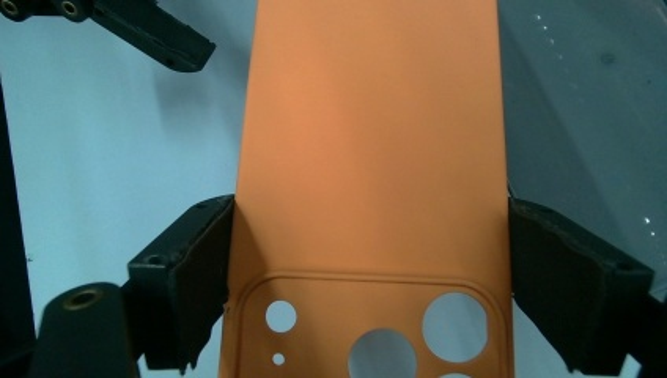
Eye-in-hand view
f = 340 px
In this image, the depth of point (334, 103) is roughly 9 centimetres.
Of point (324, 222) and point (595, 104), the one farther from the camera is point (595, 104).
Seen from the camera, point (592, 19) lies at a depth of 19 centimetres.
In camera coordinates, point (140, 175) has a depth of 18 centimetres.
